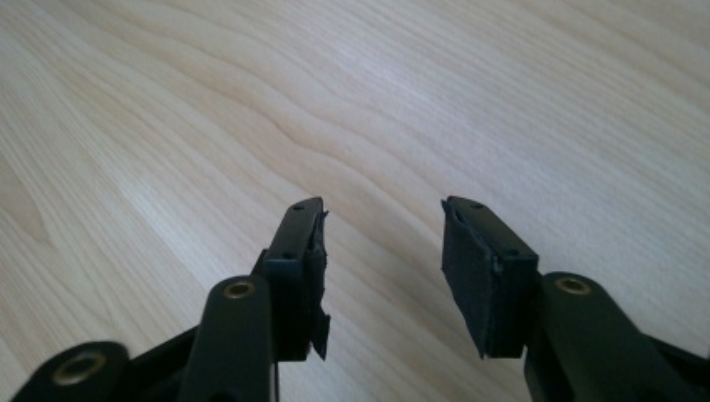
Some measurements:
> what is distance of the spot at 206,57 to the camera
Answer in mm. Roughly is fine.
175 mm
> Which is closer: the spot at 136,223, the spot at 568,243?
The spot at 568,243
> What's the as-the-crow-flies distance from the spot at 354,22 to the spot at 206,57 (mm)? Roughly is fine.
73 mm
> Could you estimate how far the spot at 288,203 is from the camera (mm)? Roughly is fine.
151 mm
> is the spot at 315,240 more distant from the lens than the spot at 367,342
No
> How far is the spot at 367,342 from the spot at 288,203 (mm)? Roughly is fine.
63 mm
